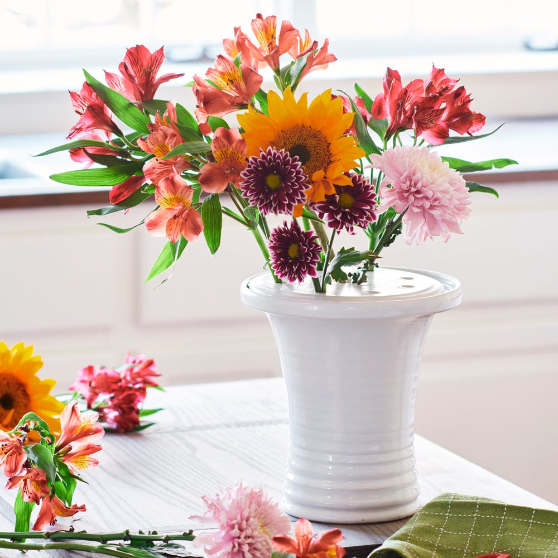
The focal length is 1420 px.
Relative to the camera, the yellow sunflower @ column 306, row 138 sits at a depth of 121 cm.
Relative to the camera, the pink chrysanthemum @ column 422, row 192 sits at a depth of 120 cm.
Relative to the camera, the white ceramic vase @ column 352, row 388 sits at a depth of 129 cm.
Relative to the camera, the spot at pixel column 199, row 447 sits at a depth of 156 cm.
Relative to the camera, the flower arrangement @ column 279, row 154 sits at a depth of 118 cm.
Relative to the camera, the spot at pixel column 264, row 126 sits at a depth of 121 cm.
